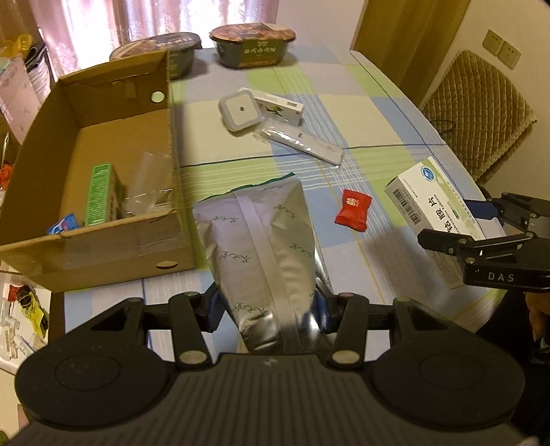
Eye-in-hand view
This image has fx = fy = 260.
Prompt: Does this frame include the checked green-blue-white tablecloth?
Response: yep

